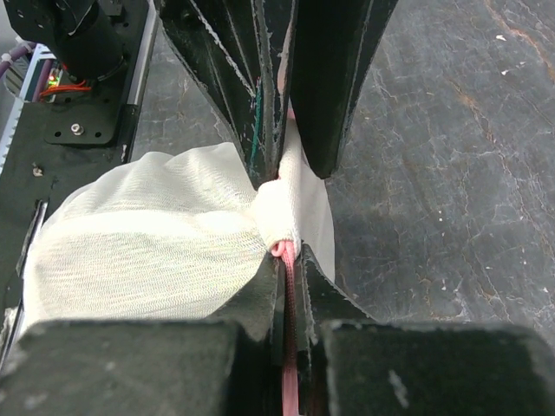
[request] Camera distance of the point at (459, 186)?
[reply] 0.337 m.
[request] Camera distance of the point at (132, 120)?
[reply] 0.384 m.
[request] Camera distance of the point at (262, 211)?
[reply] 0.143 m.
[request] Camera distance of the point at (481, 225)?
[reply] 0.322 m.
